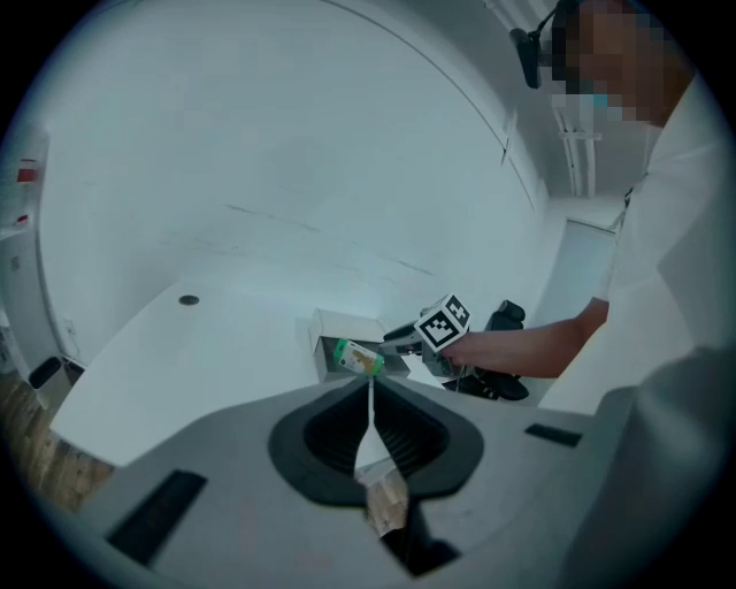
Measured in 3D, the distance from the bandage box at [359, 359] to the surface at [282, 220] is 51.5 cm.
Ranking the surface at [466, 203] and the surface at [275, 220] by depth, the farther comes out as the surface at [466, 203].
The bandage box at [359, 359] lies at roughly 42.3 cm from the camera.
